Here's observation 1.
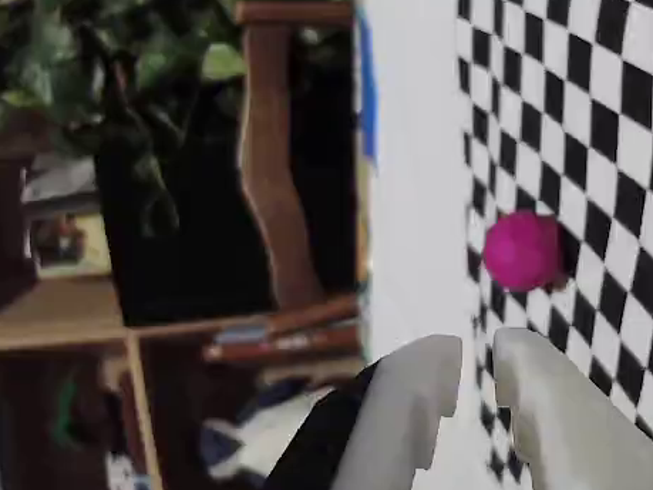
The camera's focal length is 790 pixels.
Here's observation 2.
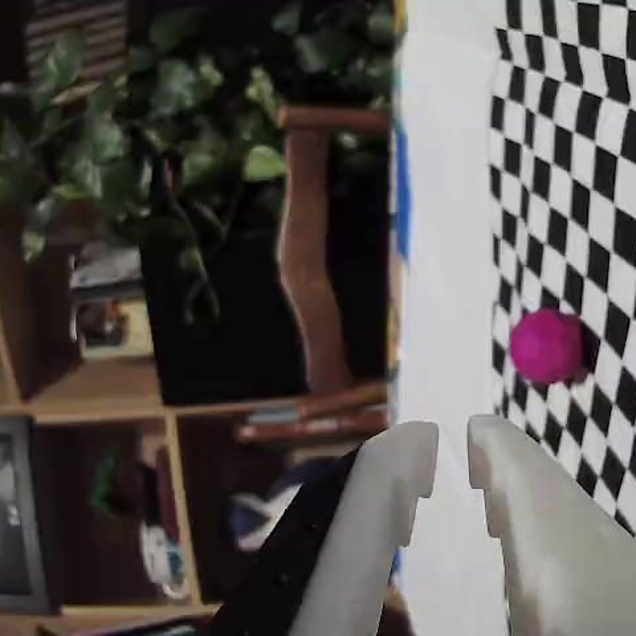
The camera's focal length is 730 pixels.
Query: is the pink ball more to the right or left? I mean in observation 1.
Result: right
